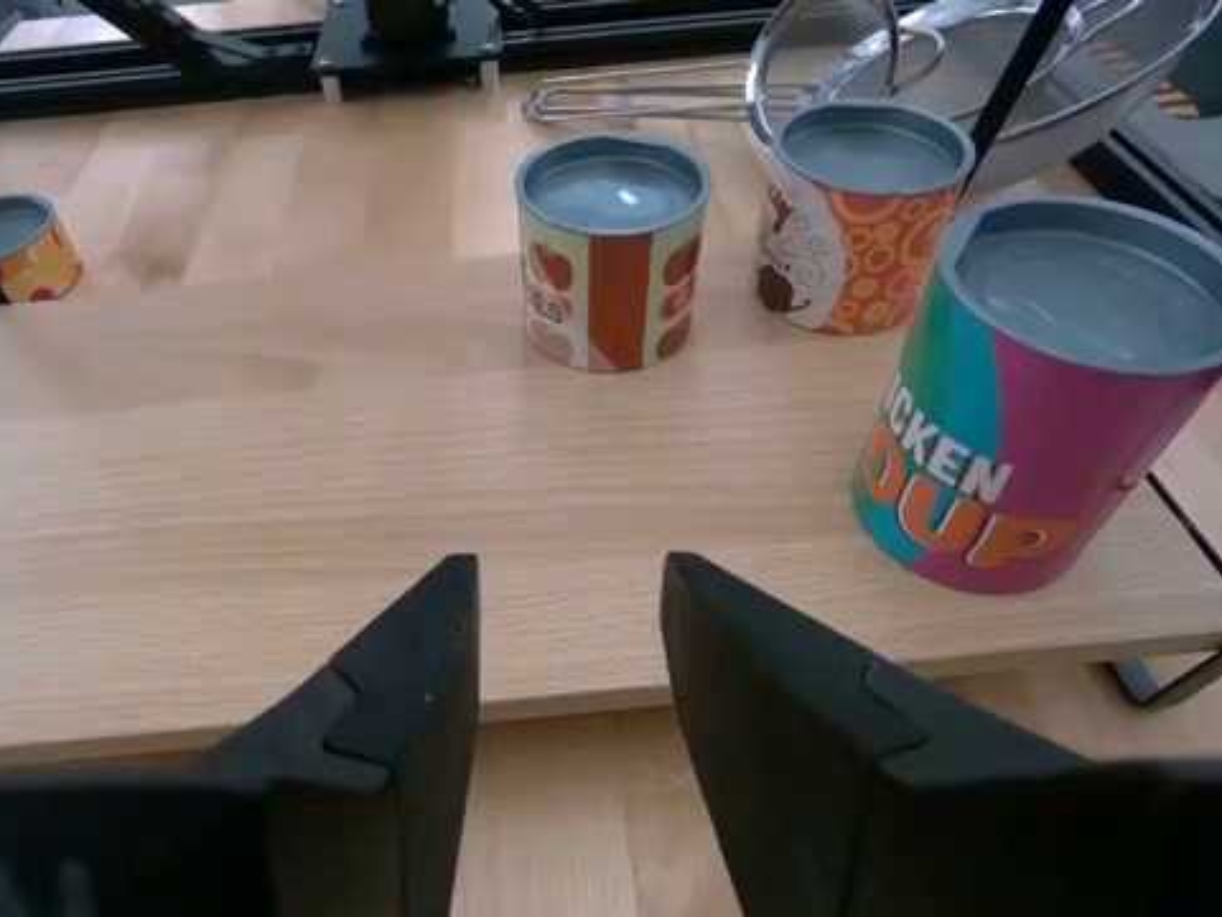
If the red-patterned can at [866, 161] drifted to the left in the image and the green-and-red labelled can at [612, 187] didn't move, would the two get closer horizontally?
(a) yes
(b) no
(a)
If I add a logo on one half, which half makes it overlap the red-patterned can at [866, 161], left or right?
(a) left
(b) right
(b)
